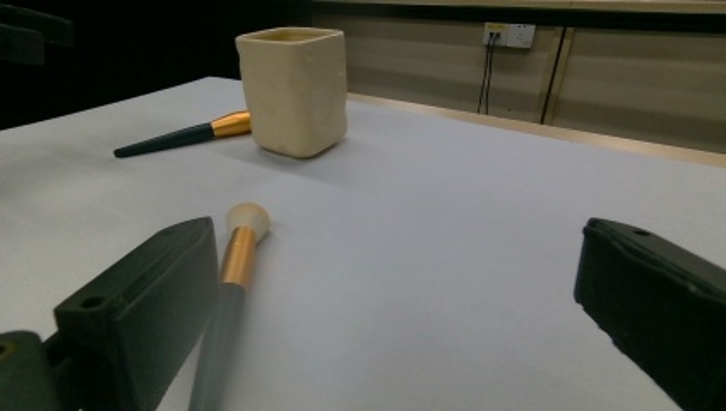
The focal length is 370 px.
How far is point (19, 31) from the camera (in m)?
0.257
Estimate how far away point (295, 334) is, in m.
0.191
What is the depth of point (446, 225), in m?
0.270
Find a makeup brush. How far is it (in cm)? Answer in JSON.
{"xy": [230, 125], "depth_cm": 41.2}
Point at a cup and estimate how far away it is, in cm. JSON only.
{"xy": [291, 55], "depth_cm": 30.9}
